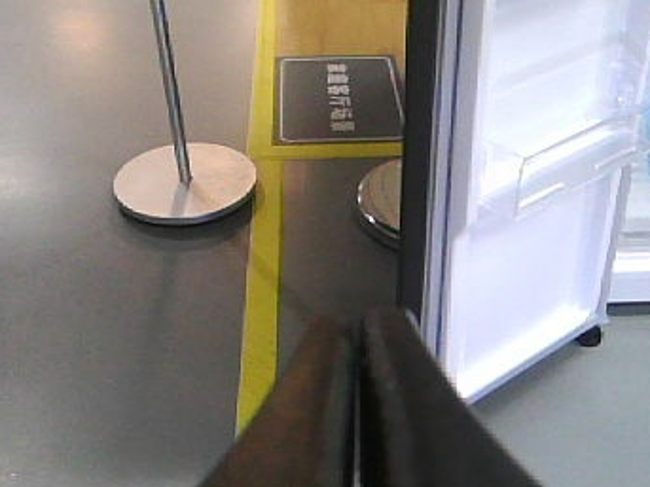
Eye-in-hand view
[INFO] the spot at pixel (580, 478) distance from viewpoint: 124.7 centimeters.
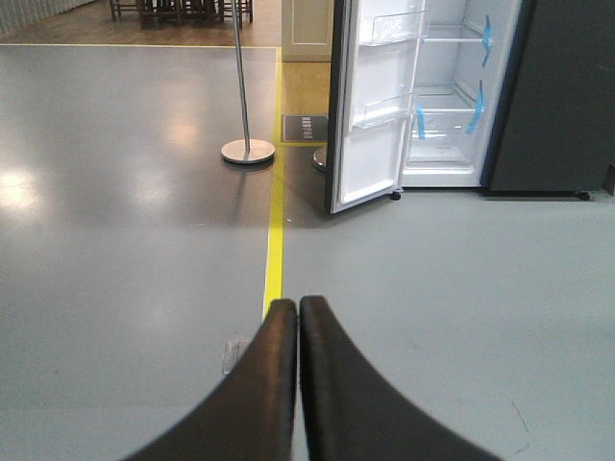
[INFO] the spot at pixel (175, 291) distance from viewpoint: 149.5 centimeters.
